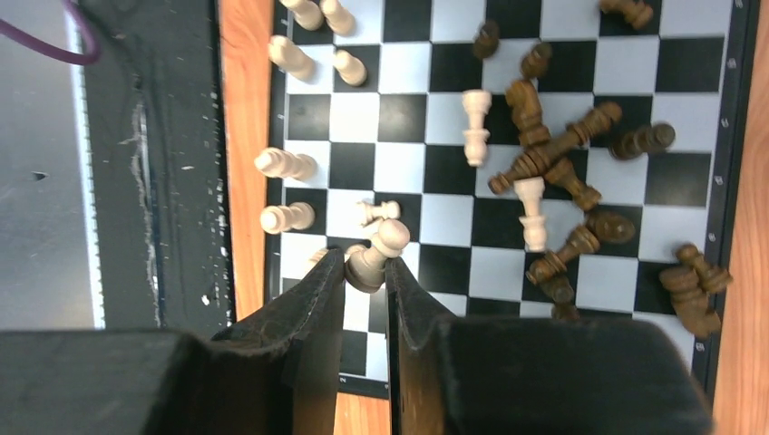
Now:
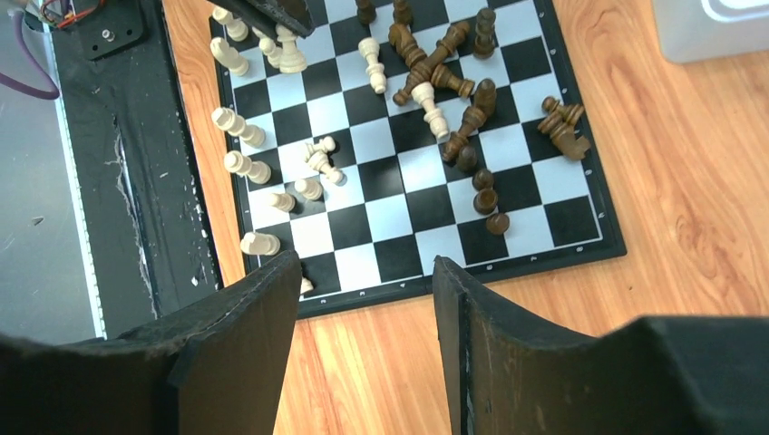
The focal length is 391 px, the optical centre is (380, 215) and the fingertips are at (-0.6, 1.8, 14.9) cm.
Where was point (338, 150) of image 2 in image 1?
[401, 218]
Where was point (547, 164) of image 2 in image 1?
[652, 324]
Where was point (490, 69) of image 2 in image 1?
[625, 175]
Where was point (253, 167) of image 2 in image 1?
[295, 216]
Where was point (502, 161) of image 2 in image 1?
[596, 299]
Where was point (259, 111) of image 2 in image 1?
[315, 134]
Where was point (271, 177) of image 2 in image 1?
[314, 224]
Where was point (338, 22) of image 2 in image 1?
[445, 44]
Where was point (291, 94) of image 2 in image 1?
[359, 128]
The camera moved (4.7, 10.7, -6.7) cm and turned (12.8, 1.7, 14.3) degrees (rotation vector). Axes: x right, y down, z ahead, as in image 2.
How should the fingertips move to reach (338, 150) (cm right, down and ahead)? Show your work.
Match in image 1: (401, 218)
Lens distortion: small
Corrected for the turn = (401, 218) rotated by (-12.8, -1.7, -14.3) degrees = (401, 302)
Parallax in y = 302 − 150 = 152 px
Pixels from centre = 302 − 215 = 87 px
Depth = (focal length × move down − pixels from centre × move ahead) / parallax = (391 × 10.7 − 87 × (-6.7)) / 152 = (4183.7 − (-582.9)) / 152 = 4766.6 / 152 = 31.4 cm
Right of the camera = (x − centre x) × depth / focal length = (338 − 380) × 31.4 / 391 = -3.4 cm
Down from the camera = (y − centre y) × depth / focal length = (150 − 215) × 31.4 / 391 = -5.2 cm
From the fingertips = (right, down, depth) − fingertips = (-3.4, -5.2, 31.4) − (-0.6, 1.8, 14.9) = (-2.8, -7.0, 16.5) cm
Is that point where the fingertips would close? no
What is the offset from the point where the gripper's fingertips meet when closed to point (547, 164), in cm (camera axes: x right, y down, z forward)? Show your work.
Match in image 1: (652, 324)
Lens distortion: small
Corrected for the turn = (652, 324) rotated by (-12.8, -1.7, -14.3) degrees = (684, 345)
Parallax in y = 345 − 164 = 181 px
Pixels from centre = 345 − 215 = 130 px
Depth = (focal length × move down − pixels from centre × move ahead) / parallax = (391 × 10.7 − 130 × (-6.7)) / 181 = (4183.7 − (-871)) / 181 = 5054.7 / 181 = 27.9 cm
Right of the camera = (x − centre x) × depth / focal length = (547 − 380) × 27.9 / 391 = 11.9 cm
Down from the camera = (y − centre y) × depth / focal length = (164 − 215) × 27.9 / 391 = -3.6 cm
From the fingertips = (right, down, depth) − fingertips = (11.9, -3.6, 27.9) − (-0.6, 1.8, 14.9) = (12.5, -5.4, 13.0) cm
Is that point where the fingertips would close? no
